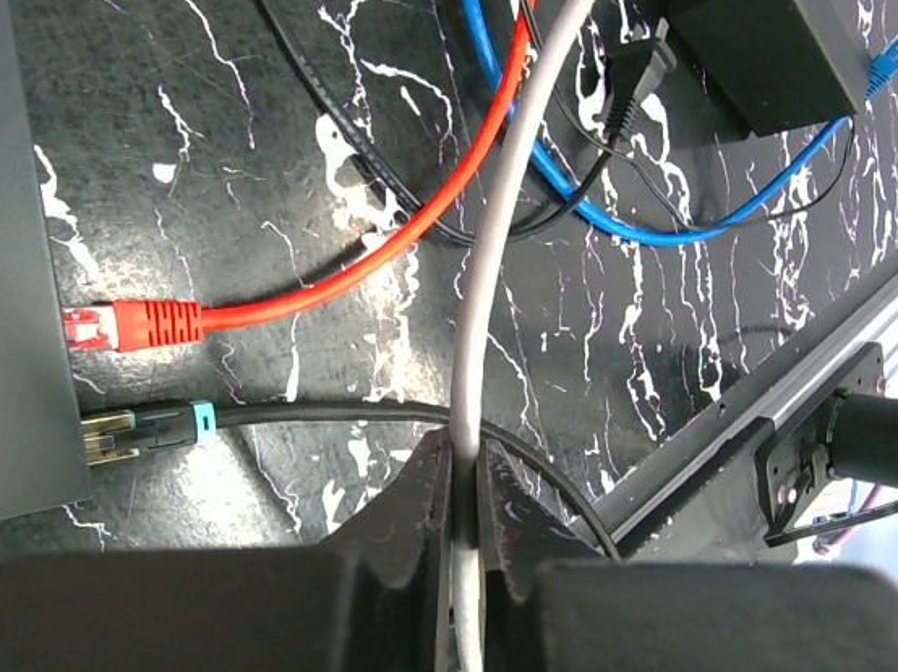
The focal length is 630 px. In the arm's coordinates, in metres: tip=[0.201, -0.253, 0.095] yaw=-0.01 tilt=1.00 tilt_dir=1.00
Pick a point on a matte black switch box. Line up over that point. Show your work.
Matte black switch box: at (778, 42)
Spot straight below the gripper: (316, 414)
Error right in the picture ~ 0.216 m
Error up in the picture ~ 0.169 m
Picture right, in the arm's axes = (cos(yaw), sin(yaw)) = (cos(-0.01), sin(-0.01)) = (1.000, -0.010)
Picture up, in the arm's axes = (-sin(yaw), cos(yaw)) = (0.010, 1.000)
Move = error right * picture right + error up * picture up = 0.216 * (1.000, -0.010) + 0.169 * (0.010, 1.000) = (0.218, 0.167) m
Target = tip + move = (0.201, -0.253) + (0.218, 0.167) = (0.419, -0.086) m
Length of the move = sqrt(0.218**2 + 0.167**2) = 0.275 m
Lined up to begin with (within 0.02 m)? 0.275 >= 0.02, so no
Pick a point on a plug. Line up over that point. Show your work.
Plug: at (639, 67)
Spot straight below the gripper: (316, 414)
Error right in the picture ~ 0.143 m
Error up in the picture ~ 0.145 m
Picture right, in the arm's axes = (cos(yaw), sin(yaw)) = (cos(-0.01), sin(-0.01)) = (1.000, -0.010)
Picture up, in the arm's axes = (-sin(yaw), cos(yaw)) = (0.010, 1.000)
Move = error right * picture right + error up * picture up = 0.143 * (1.000, -0.010) + 0.145 * (0.010, 1.000) = (0.144, 0.144) m
Target = tip + move = (0.201, -0.253) + (0.144, 0.144) = (0.345, -0.109) m
Length of the move = sqrt(0.144**2 + 0.144**2) = 0.204 m
Lined up to begin with (within 0.02 m)? 0.204 >= 0.02, so no
